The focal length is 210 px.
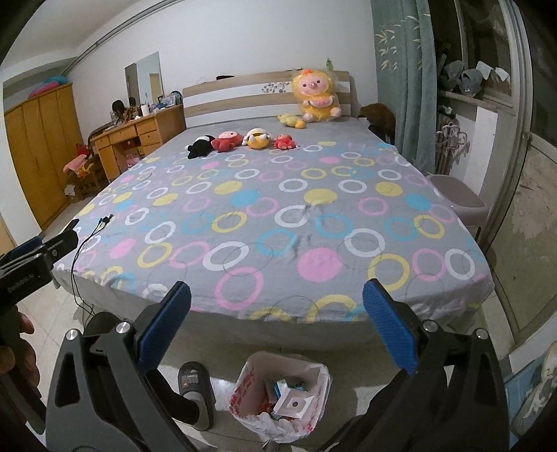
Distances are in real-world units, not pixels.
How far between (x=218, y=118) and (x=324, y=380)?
2.358m

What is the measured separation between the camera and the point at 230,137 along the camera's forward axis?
1.218m

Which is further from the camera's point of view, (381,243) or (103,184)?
(103,184)

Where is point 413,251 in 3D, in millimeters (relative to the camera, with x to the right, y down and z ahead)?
(335, 71, 455)

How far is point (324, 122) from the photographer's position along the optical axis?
5.503 ft

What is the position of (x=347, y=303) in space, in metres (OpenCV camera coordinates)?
(0.136, 0.157, 0.383)

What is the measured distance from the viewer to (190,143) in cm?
155.8

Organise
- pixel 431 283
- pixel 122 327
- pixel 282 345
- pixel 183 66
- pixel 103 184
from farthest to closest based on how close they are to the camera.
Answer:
pixel 103 184 > pixel 183 66 > pixel 282 345 > pixel 431 283 > pixel 122 327

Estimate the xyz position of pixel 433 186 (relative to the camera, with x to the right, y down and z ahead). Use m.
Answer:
(0.625, -0.149, 0.687)

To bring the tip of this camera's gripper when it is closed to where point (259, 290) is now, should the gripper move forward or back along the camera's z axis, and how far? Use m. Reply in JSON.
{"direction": "forward", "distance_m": 0.294}

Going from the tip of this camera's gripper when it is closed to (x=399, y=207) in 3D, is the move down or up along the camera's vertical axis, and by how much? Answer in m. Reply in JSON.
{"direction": "up", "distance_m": 0.087}

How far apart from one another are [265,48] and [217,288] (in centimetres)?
227.9

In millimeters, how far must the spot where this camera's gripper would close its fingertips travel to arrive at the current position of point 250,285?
323

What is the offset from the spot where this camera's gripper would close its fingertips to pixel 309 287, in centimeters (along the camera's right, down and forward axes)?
(6.2, 9.3, 28.8)

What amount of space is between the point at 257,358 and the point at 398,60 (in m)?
1.950

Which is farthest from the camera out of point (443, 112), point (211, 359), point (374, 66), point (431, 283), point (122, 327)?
point (374, 66)

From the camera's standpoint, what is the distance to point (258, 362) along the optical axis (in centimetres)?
51.8

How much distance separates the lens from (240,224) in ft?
2.002

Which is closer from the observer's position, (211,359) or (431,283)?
(431,283)

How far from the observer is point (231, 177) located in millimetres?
890

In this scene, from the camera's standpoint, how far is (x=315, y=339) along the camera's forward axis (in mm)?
424

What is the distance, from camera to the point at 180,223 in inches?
25.28

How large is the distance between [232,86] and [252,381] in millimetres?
2351

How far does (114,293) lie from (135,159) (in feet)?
7.380

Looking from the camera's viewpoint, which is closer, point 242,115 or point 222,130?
point 222,130

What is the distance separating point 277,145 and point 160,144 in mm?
1419

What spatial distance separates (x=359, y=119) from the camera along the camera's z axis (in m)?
1.651
